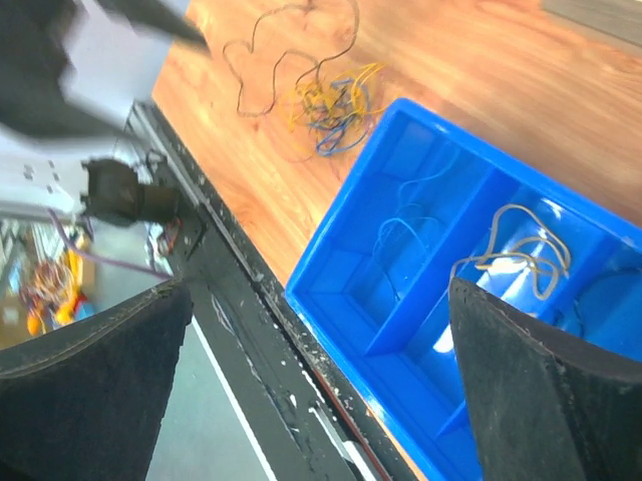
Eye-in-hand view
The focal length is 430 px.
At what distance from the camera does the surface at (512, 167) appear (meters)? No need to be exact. Around 0.26 m.
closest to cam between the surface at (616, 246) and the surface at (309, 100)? The surface at (616, 246) is nearer the lens.
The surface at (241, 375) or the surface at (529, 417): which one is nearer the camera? The surface at (529, 417) is closer to the camera.
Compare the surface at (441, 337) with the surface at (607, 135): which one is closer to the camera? I'd say the surface at (607, 135).
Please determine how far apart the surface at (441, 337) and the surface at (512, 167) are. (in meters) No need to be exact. Straight line: 0.17 m.
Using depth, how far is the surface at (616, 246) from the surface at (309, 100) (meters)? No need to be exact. Just about 0.37 m.
